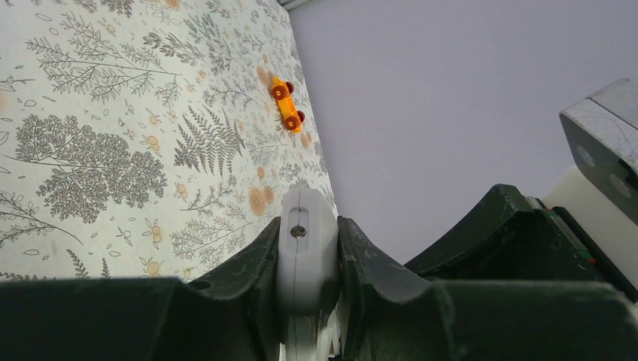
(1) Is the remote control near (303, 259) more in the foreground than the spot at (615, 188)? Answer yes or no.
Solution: Yes
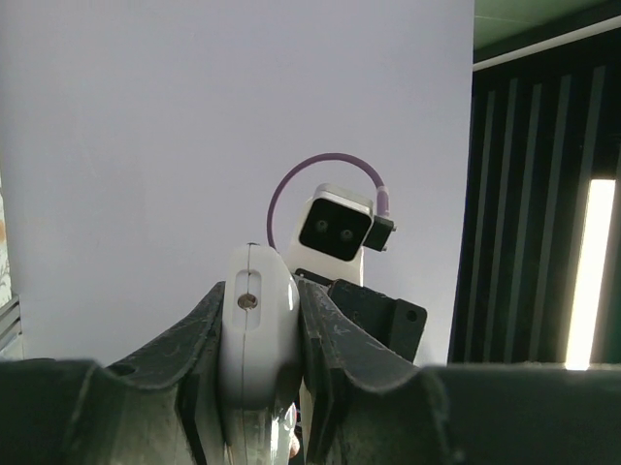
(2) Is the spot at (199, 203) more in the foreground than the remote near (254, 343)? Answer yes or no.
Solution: No
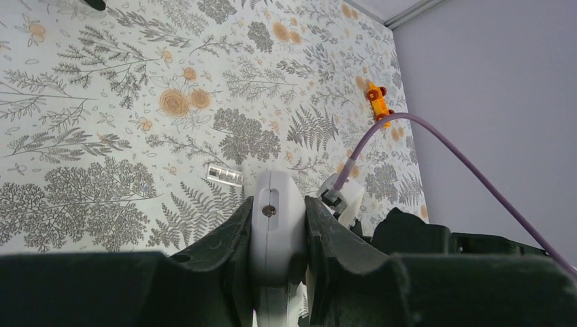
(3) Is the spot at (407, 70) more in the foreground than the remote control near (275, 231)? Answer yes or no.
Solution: No
